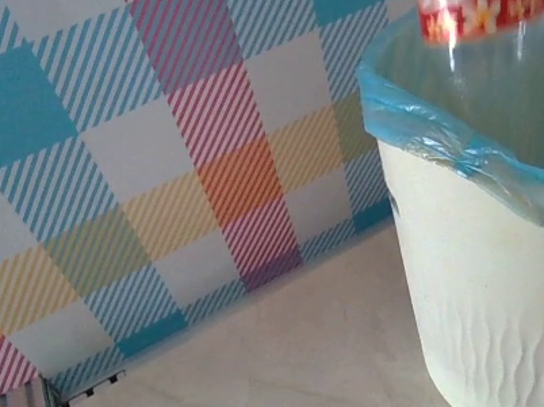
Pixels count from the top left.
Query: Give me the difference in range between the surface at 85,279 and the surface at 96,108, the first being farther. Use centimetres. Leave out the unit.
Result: 8.1
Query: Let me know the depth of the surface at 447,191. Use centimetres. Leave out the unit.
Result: 26.3
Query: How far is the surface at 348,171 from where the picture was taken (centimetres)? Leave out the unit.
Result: 68.4
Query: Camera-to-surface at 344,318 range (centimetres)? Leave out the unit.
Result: 57.9
